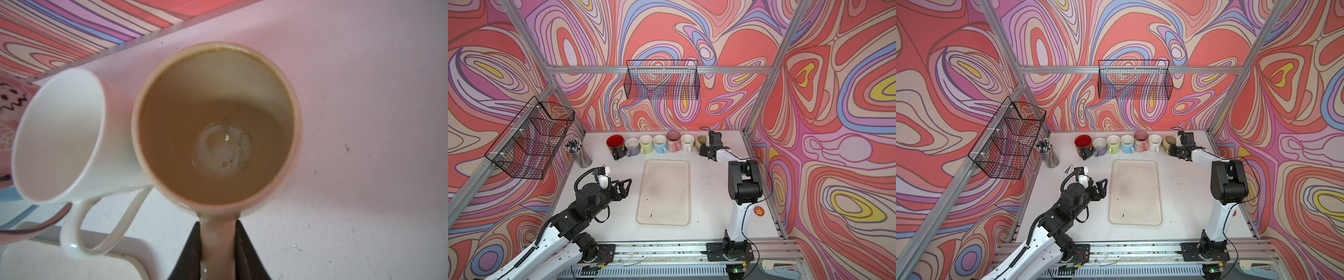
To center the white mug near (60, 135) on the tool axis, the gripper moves 12cm to the left and 3cm up.
